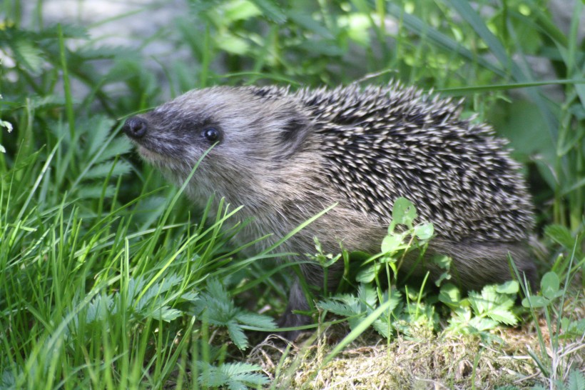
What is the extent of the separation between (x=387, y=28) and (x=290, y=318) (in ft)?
8.66

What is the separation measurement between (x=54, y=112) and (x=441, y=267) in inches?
106

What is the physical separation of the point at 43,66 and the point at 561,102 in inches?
133

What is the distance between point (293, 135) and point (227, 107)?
0.39 meters

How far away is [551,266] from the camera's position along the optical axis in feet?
11.6

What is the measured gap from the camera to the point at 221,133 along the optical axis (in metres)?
3.26

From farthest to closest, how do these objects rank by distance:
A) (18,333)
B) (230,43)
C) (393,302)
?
(230,43) > (393,302) > (18,333)

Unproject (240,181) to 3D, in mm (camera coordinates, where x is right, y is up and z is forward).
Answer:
(-279, 74, 3207)

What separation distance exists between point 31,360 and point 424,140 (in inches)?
82.8

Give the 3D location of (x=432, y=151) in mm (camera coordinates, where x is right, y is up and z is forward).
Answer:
(730, 229, 3145)

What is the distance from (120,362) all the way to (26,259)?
0.62 m

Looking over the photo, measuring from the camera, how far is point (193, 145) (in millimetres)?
3207

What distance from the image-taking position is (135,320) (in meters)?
2.39

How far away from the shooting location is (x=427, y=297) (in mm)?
3213

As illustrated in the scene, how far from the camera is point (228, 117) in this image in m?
3.28

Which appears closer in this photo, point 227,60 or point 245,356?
point 245,356

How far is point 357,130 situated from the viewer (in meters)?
3.18

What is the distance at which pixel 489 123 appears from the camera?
410cm

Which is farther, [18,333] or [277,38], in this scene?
[277,38]

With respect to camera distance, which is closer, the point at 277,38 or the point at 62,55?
the point at 62,55

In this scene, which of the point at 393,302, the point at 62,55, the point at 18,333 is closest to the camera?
the point at 18,333

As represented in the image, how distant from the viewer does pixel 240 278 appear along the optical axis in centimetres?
327

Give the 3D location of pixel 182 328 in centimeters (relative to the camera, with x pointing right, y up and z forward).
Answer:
(-50, -61, 275)
